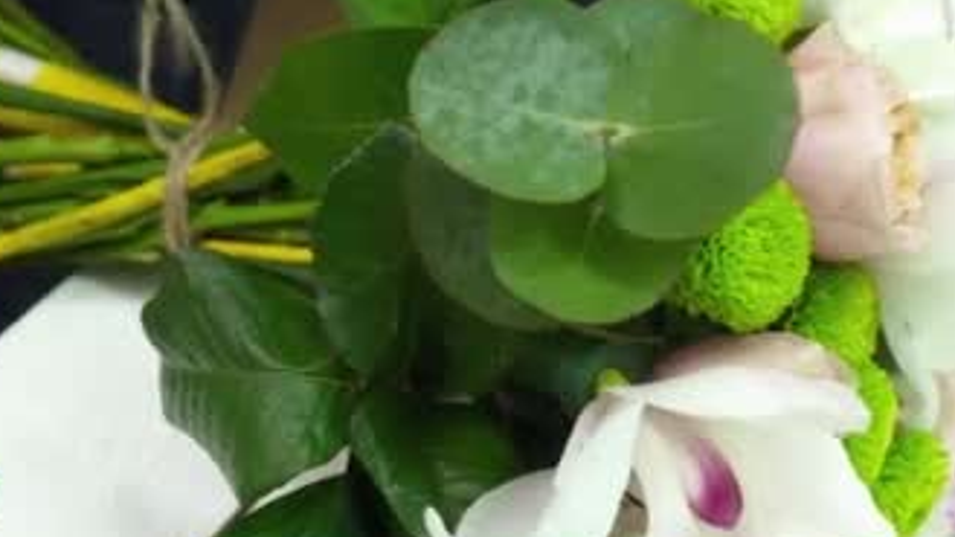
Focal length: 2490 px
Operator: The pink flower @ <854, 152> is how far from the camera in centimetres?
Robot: 51.4
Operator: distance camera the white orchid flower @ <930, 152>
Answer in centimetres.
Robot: 55.8
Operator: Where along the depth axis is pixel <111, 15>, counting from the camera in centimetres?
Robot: 86.0
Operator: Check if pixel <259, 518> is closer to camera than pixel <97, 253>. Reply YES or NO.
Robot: YES.
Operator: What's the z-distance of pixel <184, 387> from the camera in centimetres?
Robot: 53.8
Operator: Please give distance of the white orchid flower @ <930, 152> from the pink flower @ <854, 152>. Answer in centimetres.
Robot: 4.9
